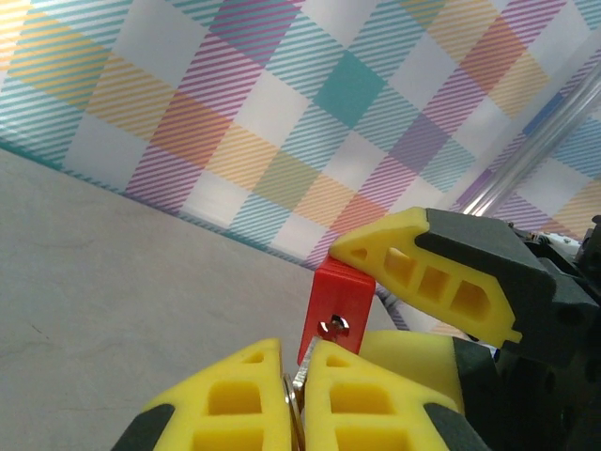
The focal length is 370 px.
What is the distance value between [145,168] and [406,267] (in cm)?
50.8

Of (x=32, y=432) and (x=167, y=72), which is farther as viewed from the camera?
(x=167, y=72)

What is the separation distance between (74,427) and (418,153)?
24.40 inches

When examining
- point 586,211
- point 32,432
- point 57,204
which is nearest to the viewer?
point 32,432

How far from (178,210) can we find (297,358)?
1.814 ft

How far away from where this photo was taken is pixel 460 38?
0.564 meters

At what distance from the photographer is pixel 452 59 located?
58.0 cm

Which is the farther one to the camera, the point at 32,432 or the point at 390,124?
the point at 390,124

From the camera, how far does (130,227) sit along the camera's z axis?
0.480 meters

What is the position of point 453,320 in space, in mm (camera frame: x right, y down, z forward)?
(47, 28, 110)

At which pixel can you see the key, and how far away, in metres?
(305,371), 0.079 metres

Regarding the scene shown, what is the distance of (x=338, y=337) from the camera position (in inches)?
4.99

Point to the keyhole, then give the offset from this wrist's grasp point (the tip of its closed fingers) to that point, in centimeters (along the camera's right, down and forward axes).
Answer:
(334,328), offset (1.3, 0.0, 3.4)

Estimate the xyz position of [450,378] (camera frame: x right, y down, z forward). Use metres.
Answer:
(0.055, 0.054, 0.130)

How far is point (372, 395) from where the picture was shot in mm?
71

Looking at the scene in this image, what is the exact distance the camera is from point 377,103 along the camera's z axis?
0.590m

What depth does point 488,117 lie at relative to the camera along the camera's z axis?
2.171ft

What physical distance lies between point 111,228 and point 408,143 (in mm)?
493

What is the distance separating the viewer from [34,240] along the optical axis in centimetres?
37.2
